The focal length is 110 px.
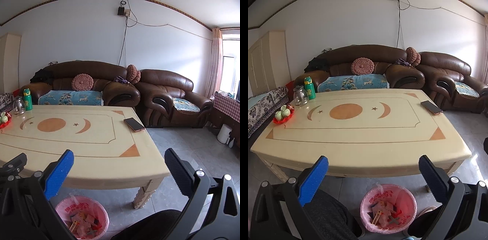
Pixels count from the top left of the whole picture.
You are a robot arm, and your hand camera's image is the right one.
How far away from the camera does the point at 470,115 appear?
4.541 ft

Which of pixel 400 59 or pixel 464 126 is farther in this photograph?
pixel 400 59

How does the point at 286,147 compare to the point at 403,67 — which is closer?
the point at 286,147

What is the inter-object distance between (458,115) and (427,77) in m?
0.81

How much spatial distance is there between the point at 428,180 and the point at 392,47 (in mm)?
2118

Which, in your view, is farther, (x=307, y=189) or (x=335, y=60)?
(x=335, y=60)

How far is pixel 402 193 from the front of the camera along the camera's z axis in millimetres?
458

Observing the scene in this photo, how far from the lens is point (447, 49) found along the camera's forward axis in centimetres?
159.8

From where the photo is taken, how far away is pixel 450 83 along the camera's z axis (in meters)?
1.23

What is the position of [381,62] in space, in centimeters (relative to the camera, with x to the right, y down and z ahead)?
(21.3, -95.0, 171.1)

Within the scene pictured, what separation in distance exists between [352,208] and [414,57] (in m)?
2.16

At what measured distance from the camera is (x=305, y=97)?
85.1cm

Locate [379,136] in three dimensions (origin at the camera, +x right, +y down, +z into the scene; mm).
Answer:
(50, 75, 496)

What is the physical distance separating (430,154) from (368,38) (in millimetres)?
2143

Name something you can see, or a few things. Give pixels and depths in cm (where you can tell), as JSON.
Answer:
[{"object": "green bottle", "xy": [309, 88], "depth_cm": 86.2}, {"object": "pink-lined trash bin", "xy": [388, 208], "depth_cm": 51.5}, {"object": "cream table", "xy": [356, 144], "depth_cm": 46.8}, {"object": "phone", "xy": [431, 107], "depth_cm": 66.6}, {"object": "glass jug", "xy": [300, 96]}]

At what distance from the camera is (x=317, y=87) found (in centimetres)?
143.6

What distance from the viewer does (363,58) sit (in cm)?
163.6

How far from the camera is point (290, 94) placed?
1771 millimetres
